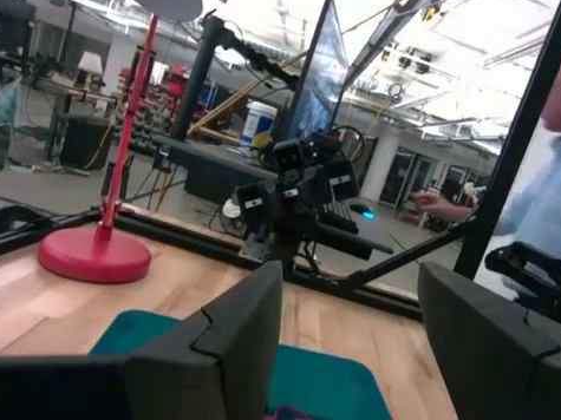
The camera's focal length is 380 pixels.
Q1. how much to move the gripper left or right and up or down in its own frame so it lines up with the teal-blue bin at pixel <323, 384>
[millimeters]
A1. 5 millimeters to the left / 250 millimeters down

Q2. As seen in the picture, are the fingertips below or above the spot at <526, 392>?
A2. above

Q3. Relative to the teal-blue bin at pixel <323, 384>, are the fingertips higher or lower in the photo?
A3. higher

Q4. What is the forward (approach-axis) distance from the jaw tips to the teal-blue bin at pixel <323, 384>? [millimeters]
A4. 217 millimeters

